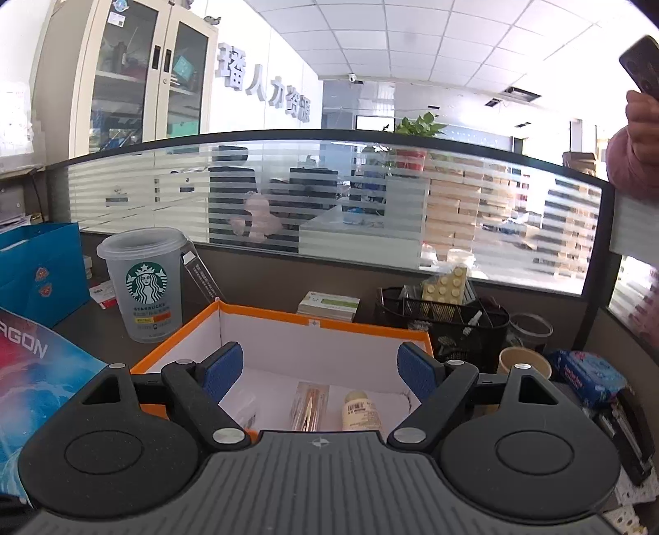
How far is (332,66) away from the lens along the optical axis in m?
3.725

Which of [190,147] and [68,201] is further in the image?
[68,201]

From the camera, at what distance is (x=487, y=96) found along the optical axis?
3802mm

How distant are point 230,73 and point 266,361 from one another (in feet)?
7.999

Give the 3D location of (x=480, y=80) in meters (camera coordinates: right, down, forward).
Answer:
(2.347, -2.777, 3.319)

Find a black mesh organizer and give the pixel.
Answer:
(445, 325)

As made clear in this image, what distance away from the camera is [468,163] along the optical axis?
1.395 feet

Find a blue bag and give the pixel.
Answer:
(37,272)

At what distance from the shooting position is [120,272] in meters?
0.420

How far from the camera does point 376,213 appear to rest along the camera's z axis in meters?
0.494

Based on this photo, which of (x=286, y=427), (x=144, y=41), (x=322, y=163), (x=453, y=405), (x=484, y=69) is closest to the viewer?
(x=453, y=405)

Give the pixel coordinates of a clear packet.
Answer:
(309, 405)

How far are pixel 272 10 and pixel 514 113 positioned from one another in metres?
4.195

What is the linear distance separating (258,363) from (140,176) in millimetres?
500

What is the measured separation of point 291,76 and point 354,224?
3.669m

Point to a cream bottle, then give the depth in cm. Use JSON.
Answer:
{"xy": [361, 414], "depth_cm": 31.6}

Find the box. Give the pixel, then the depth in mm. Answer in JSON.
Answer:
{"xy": [288, 325], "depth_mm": 400}

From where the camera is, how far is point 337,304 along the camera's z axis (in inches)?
20.28

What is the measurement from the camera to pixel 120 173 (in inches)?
24.07

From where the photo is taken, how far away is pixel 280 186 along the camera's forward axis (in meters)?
0.521

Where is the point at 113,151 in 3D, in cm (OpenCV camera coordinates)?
(-50.5, -30.3, 59.5)

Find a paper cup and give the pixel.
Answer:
(523, 357)

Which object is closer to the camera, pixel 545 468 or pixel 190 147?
pixel 545 468
